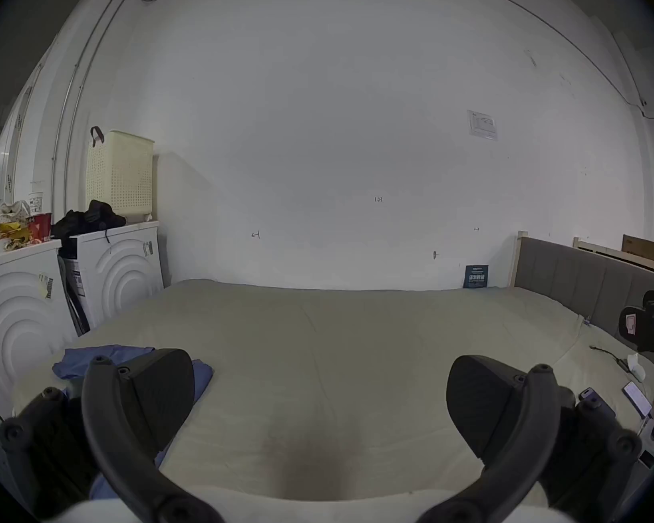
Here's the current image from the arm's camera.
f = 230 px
Tell me how much more distant the spot at pixel [317, 170] is than the spot at pixel [356, 374].
a: 21.8 inches b: 64.6 inches c: 31.3 inches d: 45.0 inches
a
The spot at pixel [222, 116] — depth?
a: 20.0 inches b: 5.0 inches c: 40.1 inches d: 10.0 inches
c
Please tell me the depth of the spot at pixel [249, 175] as seen from the camera.
a: 43.1 inches b: 72.9 inches c: 25.5 inches d: 123.1 inches
a
How far is the spot at pixel [231, 66] from me, looking through this camera?
a: 96.9 inches b: 157.1 inches c: 36.9 inches d: 59.8 inches
c
the spot at pixel [467, 217] further than 72 inches from cam
a: Yes b: No
b
From this vantage point, how far off is the spot at pixel [325, 172]?
a: 42.6 inches b: 23.4 inches
a
The spot at pixel [467, 217] to the spot at pixel [317, 170], how far?
a: 34.2 inches b: 9.2 inches c: 17.7 inches d: 66.0 inches
a
What's the as-the-crow-flies distance from the spot at pixel [222, 116] to the spot at pixel [325, 172]?
a: 27.3 inches b: 44.8 inches
a
